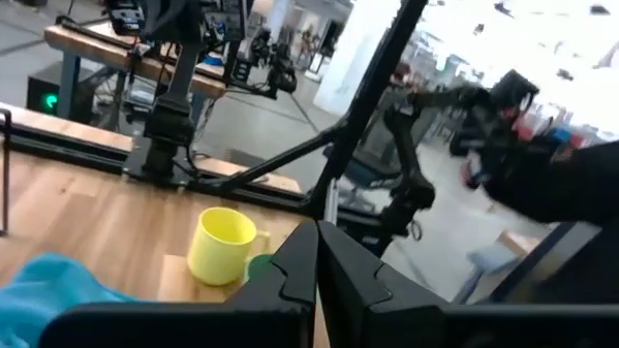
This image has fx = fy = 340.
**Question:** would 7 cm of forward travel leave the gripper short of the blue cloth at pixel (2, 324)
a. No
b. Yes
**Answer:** b

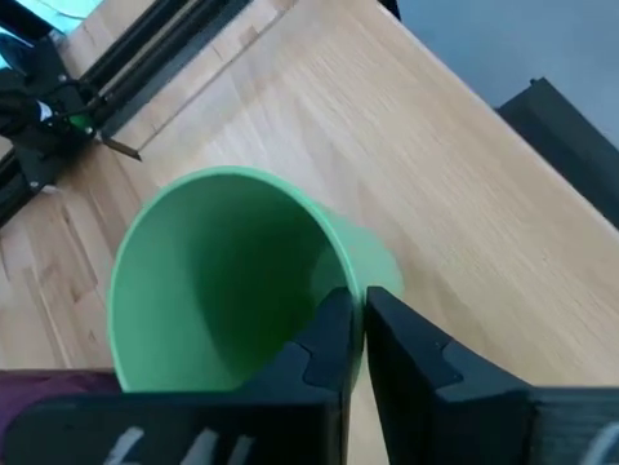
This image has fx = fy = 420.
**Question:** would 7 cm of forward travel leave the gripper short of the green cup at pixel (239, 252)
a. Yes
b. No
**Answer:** b

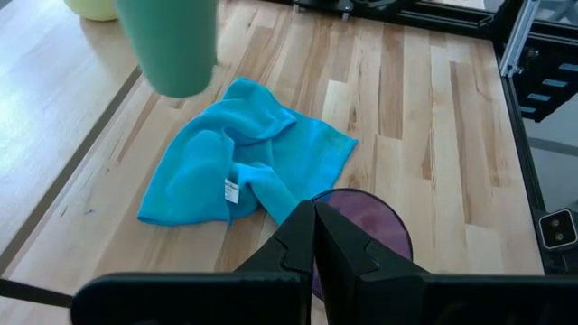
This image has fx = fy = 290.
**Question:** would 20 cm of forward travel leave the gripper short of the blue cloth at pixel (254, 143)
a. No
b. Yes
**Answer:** b

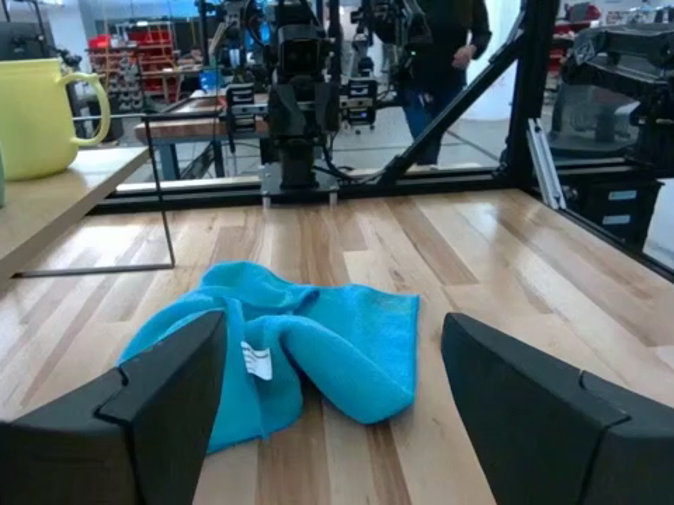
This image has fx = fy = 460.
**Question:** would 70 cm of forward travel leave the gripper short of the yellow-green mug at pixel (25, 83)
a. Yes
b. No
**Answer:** b

